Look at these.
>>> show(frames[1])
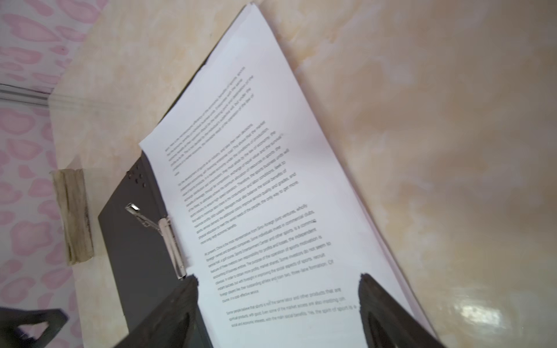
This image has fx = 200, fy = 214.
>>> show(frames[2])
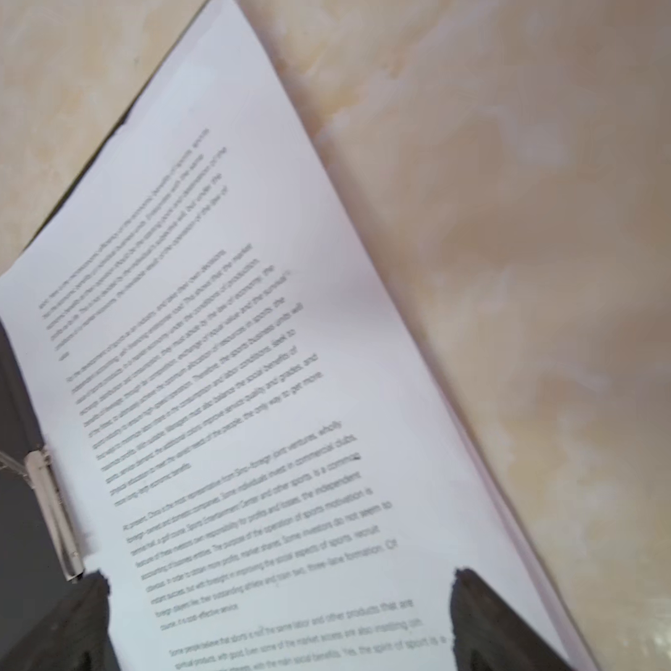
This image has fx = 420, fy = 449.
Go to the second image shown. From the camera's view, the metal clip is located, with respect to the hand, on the left.
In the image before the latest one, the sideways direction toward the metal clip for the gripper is left.
